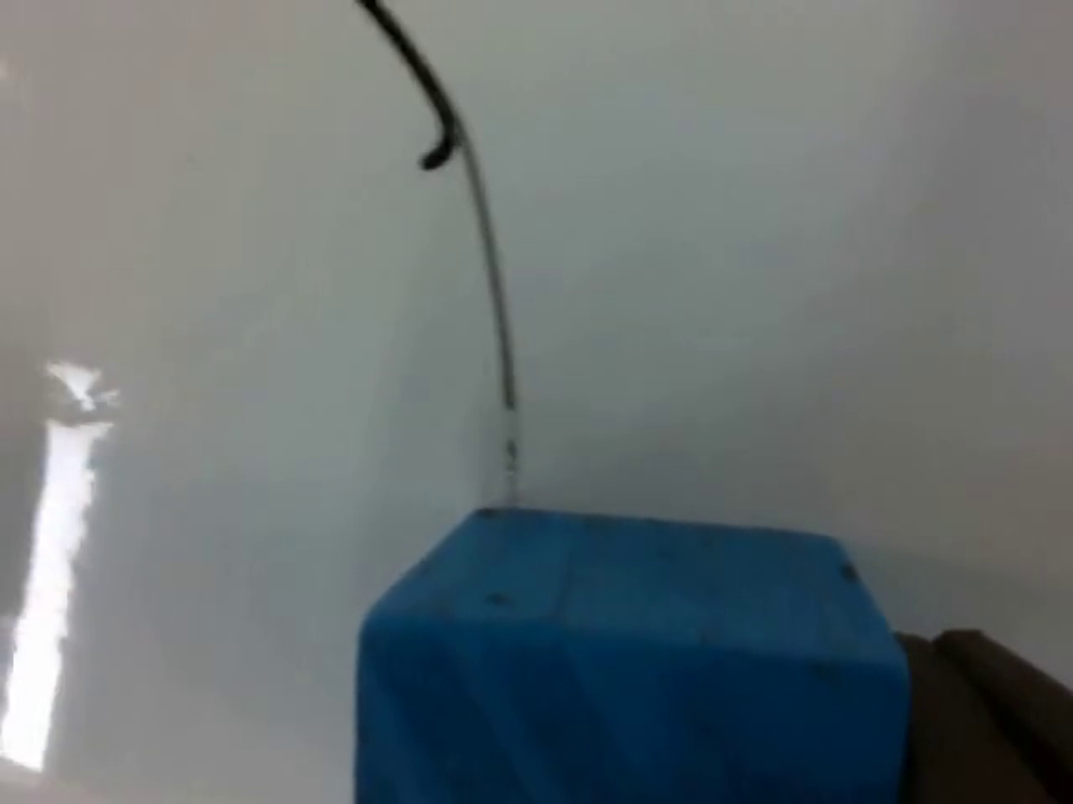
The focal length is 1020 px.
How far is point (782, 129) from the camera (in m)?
0.135
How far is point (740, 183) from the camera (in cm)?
13.7
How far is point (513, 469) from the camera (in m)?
0.148
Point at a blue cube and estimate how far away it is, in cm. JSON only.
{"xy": [564, 657], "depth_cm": 9.7}
